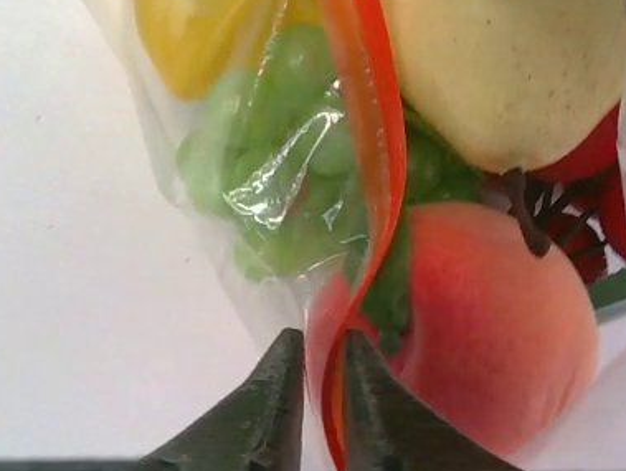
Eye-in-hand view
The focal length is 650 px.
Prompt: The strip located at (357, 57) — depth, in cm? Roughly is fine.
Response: 15

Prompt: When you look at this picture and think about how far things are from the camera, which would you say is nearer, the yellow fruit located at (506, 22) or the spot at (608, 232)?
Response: yellow fruit located at (506, 22)

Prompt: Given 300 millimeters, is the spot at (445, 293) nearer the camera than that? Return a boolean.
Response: True

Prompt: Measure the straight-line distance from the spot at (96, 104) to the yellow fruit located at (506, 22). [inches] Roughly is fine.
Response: 5

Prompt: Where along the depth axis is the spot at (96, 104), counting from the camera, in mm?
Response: 190

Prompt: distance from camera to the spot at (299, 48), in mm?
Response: 152

